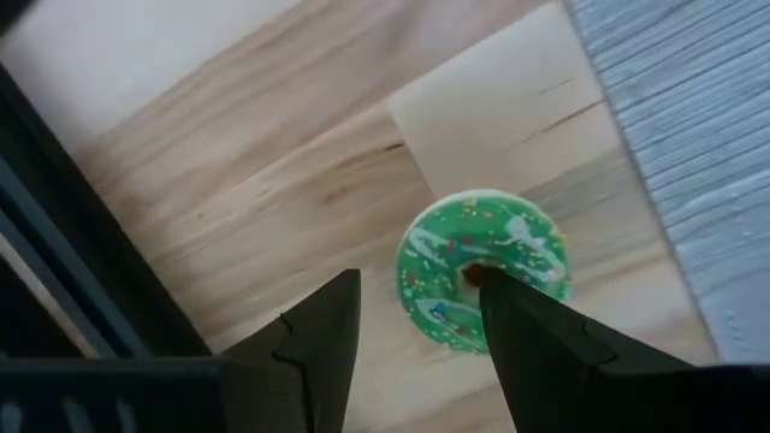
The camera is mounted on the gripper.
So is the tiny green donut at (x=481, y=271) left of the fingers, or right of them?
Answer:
Right.
